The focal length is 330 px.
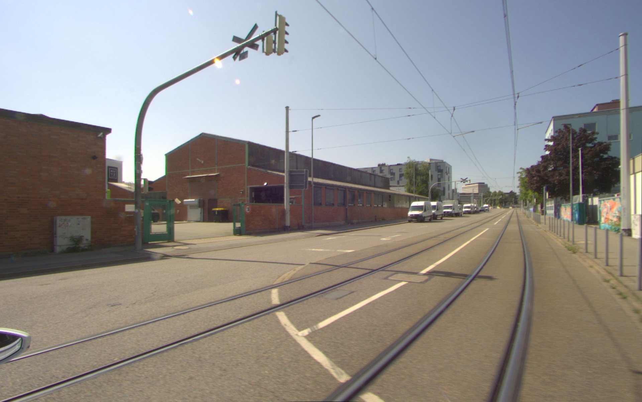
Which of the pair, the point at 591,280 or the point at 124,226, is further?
the point at 124,226

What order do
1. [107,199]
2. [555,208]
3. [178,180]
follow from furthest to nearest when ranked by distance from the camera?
1. [555,208]
2. [178,180]
3. [107,199]

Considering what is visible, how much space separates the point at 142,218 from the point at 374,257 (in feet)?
33.1

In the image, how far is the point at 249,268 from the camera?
30.4ft

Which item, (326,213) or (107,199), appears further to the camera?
(326,213)

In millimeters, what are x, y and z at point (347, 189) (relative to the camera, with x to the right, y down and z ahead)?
(2692, -1787, 34425)

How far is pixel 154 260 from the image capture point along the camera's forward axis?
468 inches

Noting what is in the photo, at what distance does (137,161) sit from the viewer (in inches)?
550

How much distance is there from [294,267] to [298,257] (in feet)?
7.96

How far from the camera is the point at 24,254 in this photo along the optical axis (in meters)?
12.2

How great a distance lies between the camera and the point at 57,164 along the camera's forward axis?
12.9m

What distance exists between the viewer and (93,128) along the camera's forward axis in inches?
551

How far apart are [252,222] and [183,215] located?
16778 millimetres

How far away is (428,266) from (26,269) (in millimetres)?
11512

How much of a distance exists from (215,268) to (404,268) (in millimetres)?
5315

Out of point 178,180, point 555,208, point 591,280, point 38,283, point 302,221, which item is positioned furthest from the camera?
point 555,208

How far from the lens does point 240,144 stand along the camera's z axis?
31310 mm

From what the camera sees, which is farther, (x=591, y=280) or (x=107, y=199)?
(x=107, y=199)

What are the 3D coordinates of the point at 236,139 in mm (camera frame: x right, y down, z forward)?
(-8173, -6266, 31605)

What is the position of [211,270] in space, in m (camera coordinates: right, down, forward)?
(-3.08, 1.68, 9.15)

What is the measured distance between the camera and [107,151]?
14.5 metres

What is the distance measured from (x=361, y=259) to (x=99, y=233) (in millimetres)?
11631

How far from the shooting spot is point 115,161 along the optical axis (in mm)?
55757
